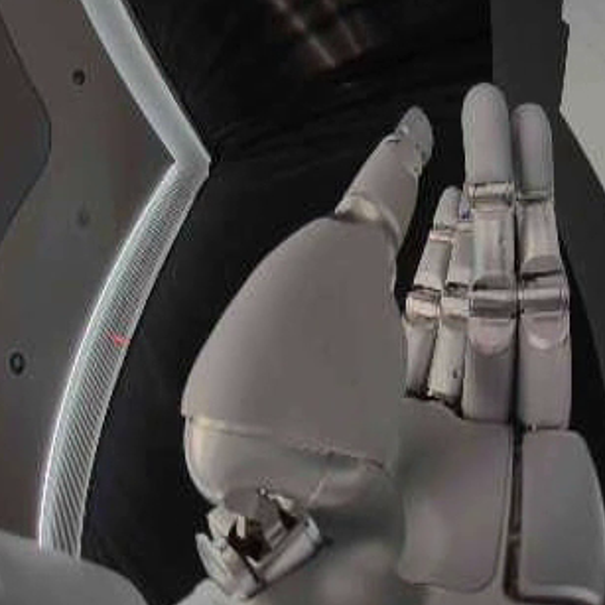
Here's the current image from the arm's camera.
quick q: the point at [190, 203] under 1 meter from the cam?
no

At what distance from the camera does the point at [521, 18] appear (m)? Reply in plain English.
In this image, the depth of the point at [521, 18] is roughly 0.24 meters.

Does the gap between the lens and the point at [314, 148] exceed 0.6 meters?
yes

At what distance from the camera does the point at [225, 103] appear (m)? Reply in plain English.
The depth of the point at [225, 103] is 1.50 meters.

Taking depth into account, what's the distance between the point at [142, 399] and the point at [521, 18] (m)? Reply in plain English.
The distance from the point at [142, 399] to the point at [521, 18] is 1.85 meters.

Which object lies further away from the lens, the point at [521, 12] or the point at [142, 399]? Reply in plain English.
Given the point at [521, 12] and the point at [142, 399], the farther one from the lens is the point at [142, 399].

